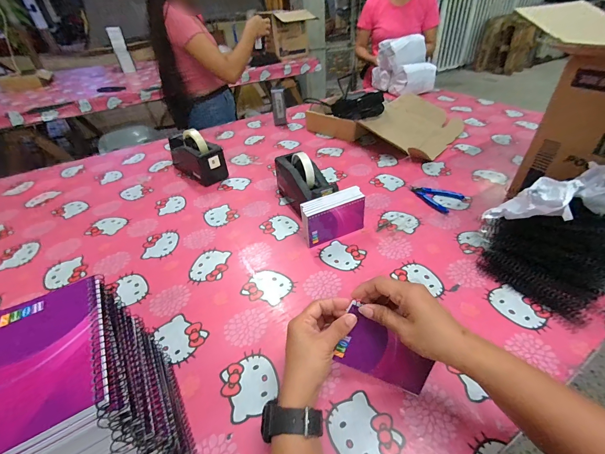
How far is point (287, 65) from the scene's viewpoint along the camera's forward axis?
6.699ft

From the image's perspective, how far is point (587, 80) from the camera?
49.9 centimetres

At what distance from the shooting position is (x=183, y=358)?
42.7 centimetres

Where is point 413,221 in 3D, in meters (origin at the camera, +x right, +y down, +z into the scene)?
(0.239, -0.012, 0.629)

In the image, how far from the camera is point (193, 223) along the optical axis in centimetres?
67.8

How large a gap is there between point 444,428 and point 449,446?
18mm

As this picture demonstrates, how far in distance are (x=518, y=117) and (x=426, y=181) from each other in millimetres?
644

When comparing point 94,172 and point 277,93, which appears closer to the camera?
point 94,172

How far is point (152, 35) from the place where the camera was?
118.4 centimetres

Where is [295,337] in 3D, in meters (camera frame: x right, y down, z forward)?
(-0.008, 0.127, 0.334)

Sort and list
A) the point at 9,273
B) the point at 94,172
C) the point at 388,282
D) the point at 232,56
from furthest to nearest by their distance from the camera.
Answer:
the point at 232,56, the point at 94,172, the point at 9,273, the point at 388,282

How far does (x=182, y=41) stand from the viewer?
1086mm

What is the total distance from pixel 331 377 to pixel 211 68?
1204mm

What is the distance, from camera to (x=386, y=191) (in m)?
0.730

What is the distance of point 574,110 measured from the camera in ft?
1.744

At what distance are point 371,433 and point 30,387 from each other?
333mm

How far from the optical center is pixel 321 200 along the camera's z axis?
22.69 inches

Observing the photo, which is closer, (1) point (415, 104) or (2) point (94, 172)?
(2) point (94, 172)

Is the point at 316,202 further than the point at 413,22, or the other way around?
the point at 413,22

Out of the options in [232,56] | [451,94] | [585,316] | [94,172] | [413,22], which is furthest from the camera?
[413,22]

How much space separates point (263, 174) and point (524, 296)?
657 millimetres

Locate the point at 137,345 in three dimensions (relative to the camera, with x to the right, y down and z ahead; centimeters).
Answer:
(-17.4, 12.4, 30.6)

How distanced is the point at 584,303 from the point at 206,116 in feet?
4.446
